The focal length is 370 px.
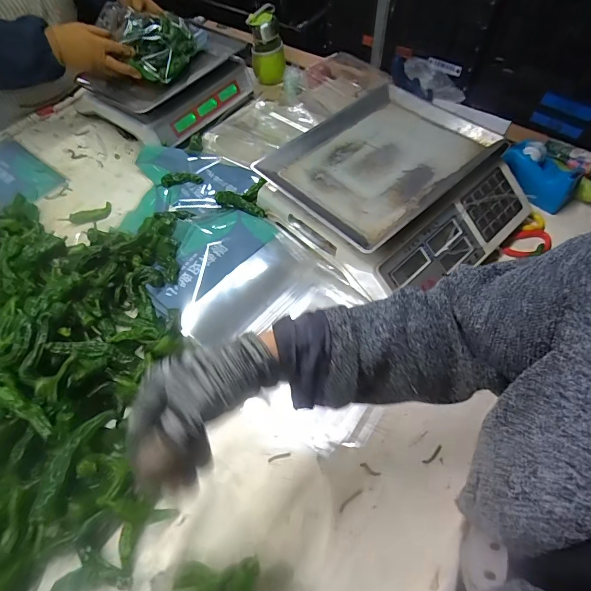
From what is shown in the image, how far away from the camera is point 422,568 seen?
417 millimetres

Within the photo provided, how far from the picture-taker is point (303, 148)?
0.641 metres

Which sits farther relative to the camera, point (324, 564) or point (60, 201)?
point (60, 201)

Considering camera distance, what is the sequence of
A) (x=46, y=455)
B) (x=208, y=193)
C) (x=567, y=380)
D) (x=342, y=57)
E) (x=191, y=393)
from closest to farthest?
(x=567, y=380) → (x=191, y=393) → (x=46, y=455) → (x=208, y=193) → (x=342, y=57)

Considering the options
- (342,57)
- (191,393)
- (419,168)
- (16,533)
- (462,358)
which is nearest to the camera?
(191,393)

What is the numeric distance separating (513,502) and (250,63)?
1035 mm

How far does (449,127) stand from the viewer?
65.5 cm

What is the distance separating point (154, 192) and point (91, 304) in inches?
10.79

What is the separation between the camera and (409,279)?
551 mm

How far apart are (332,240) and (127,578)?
491mm

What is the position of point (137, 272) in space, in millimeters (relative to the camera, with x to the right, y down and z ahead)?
(-248, -36, 585)

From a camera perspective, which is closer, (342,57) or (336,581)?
(336,581)

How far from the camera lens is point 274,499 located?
0.464 meters

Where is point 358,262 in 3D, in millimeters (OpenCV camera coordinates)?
(93, -48, 550)

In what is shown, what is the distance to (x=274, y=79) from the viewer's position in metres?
0.917

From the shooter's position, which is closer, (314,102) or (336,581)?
(336,581)

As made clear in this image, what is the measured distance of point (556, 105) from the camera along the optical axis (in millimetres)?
731

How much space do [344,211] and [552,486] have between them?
17.25 inches

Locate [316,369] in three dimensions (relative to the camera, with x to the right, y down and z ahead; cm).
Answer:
(1.7, 6.0, 30.0)

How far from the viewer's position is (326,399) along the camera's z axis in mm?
324

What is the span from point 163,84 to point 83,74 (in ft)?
0.516

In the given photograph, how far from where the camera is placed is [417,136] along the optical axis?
649 millimetres
